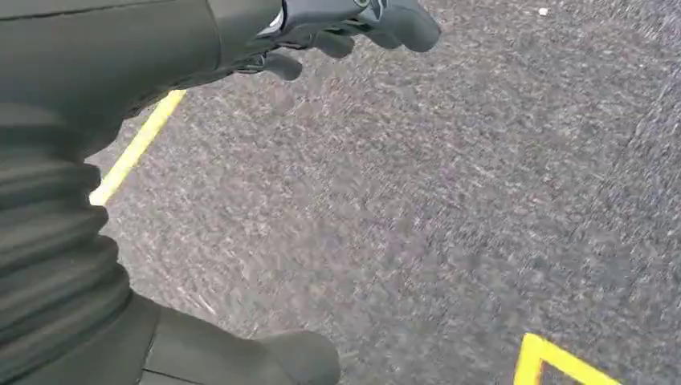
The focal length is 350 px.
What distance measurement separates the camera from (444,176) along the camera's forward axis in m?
0.493

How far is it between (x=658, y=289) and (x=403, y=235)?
31.0 cm

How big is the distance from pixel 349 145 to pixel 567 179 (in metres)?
0.306

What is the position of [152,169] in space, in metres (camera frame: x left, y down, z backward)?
(0.342, -0.044, -0.602)

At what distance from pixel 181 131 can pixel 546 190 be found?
23.25 inches

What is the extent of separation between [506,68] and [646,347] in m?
0.400

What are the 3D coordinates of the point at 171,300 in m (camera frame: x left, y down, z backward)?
(0.277, 0.168, -0.541)

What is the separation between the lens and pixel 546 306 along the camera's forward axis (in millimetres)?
430

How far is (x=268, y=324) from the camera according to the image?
50.0 centimetres

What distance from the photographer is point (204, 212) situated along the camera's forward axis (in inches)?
22.16

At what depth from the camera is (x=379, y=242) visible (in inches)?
19.37

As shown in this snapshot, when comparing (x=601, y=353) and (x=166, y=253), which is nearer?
(x=601, y=353)

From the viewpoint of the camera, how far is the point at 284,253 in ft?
1.700

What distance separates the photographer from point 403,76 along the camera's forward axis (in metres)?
0.540

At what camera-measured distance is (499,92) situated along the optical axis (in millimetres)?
502

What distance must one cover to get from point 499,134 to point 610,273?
224 mm

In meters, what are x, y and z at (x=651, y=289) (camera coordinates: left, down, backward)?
(-0.368, 0.116, -0.410)

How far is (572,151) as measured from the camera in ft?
1.519

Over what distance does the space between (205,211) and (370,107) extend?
0.315 metres
